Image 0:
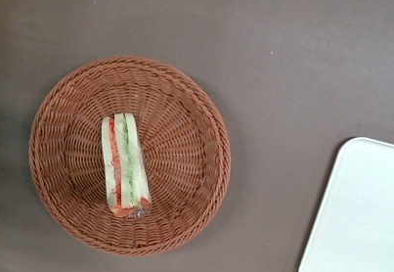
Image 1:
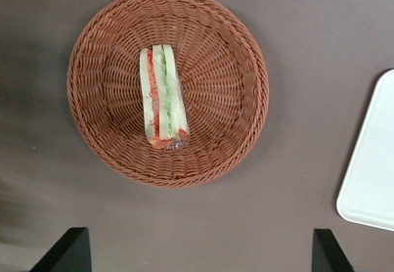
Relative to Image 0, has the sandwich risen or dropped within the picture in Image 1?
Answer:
risen
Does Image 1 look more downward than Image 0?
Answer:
yes
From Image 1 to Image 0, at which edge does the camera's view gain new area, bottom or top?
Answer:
top
